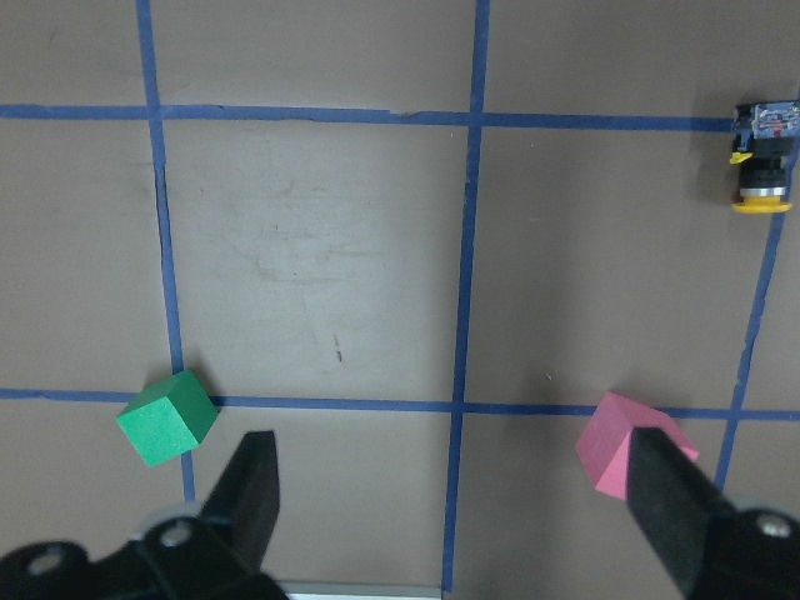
Reading the scene right to left like a line of text, which comes first, the pink cube at (x=604, y=444) or the green cube at (x=168, y=419)? The pink cube.
Is the pink cube at (x=604, y=444) the wrong answer to 'which is more to the left in this image, the pink cube at (x=604, y=444) or the green cube at (x=168, y=419)?' Yes.
